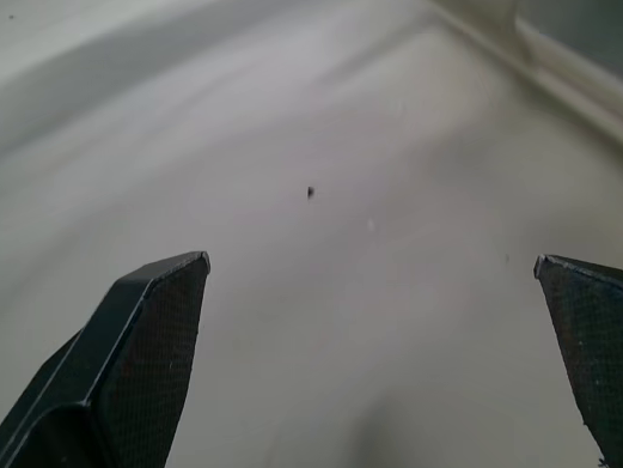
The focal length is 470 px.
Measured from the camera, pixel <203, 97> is 0.28 metres away.
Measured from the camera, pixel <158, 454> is 0.07 metres away.
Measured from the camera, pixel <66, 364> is 0.06 metres away.
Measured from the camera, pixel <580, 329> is 0.09 metres away.
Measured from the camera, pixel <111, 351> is 0.06 metres away.
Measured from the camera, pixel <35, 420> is 0.05 metres away.
